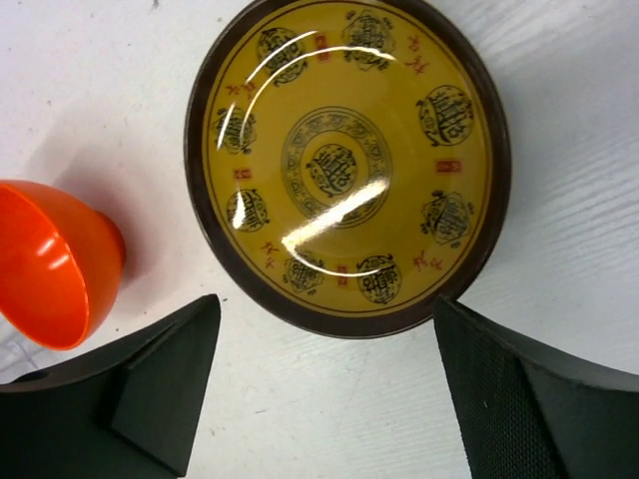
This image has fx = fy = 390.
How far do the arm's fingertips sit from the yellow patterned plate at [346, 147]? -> 2.6 in
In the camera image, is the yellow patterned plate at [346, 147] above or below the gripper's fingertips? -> above
